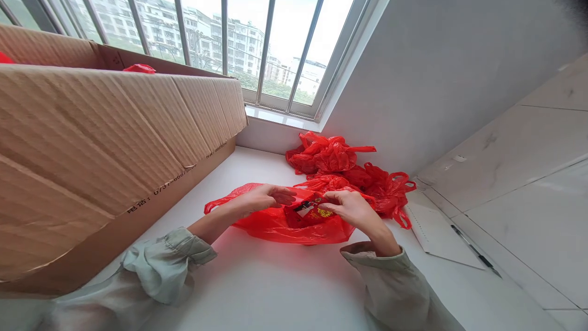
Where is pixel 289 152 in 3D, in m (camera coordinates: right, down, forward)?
(-0.015, -0.064, 0.543)

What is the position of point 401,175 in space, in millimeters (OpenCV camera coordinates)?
(347, 42, 453)

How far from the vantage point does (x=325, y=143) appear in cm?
46.6

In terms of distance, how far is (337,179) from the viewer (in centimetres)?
41.7

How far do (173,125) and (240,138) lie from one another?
1.284 feet

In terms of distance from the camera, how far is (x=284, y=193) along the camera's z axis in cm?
31.7

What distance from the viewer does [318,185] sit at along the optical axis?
0.426m

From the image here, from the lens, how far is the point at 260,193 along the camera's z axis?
254 millimetres

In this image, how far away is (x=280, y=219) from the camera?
33.4 centimetres

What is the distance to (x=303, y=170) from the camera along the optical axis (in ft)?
1.681

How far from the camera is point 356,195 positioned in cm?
25.2

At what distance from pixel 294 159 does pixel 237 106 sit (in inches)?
10.39

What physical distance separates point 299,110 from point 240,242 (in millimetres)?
717

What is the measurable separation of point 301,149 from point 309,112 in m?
0.289

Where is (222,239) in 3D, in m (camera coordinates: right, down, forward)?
(-0.118, 0.162, 0.251)

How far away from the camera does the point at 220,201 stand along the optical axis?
0.252m

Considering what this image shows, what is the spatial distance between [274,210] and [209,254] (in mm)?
164
